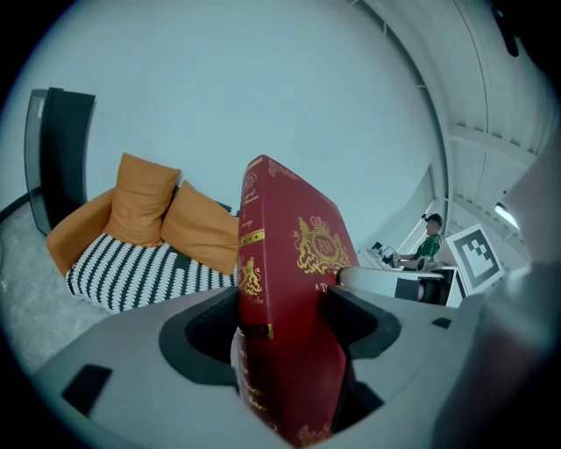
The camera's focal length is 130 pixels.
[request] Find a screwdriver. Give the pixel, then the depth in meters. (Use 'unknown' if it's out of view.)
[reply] unknown
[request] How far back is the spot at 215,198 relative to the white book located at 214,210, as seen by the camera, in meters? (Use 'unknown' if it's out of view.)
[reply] unknown
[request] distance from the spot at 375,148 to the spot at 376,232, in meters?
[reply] roughly 1.059 m
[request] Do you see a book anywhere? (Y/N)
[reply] Y
